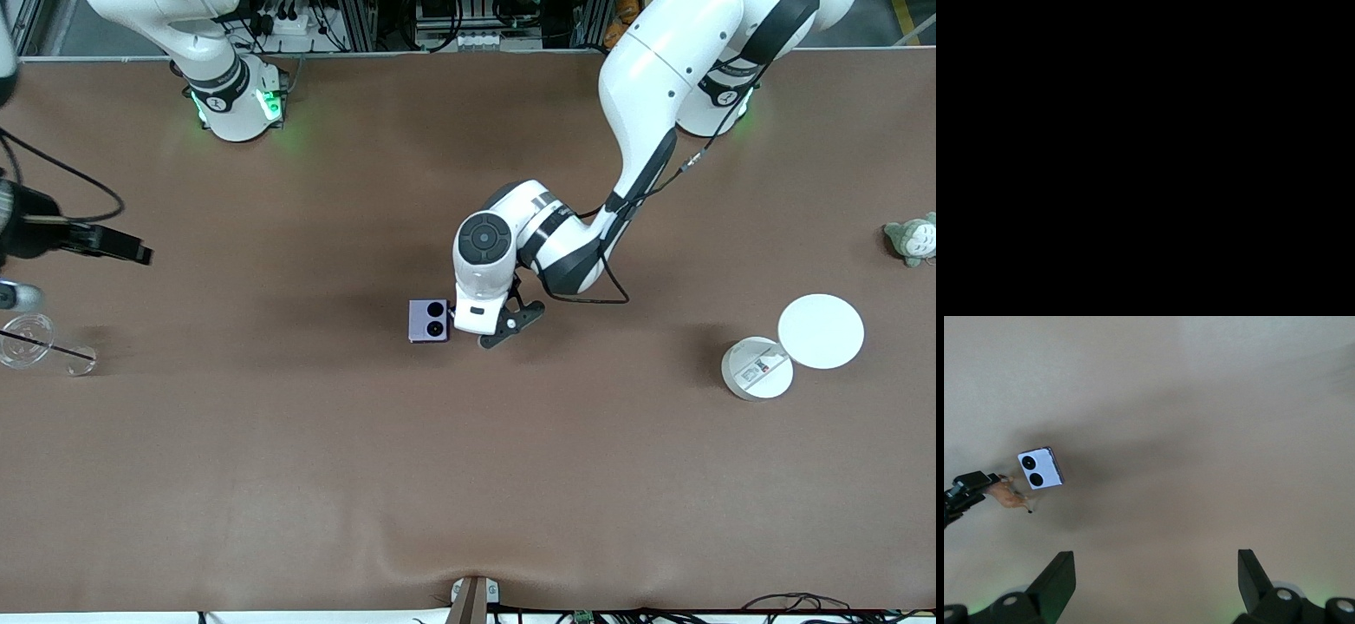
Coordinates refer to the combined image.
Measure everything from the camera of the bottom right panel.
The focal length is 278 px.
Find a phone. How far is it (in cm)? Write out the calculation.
Position in the image: (1040, 469)
Opposite edges: (1033, 450), (1047, 486)
Size in the image = √((1047 - 1033)² + (486 - 450)²) = 39 px
True size ≈ 8.2 cm
Distance from the camera = focal length · true size / size in the image = 278 · 8.2 / 39 = 58.5 cm
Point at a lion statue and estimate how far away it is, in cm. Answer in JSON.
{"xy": [1008, 495], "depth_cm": 59.5}
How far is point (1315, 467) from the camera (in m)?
0.52
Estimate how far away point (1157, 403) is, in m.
0.52
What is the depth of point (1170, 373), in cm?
49.6
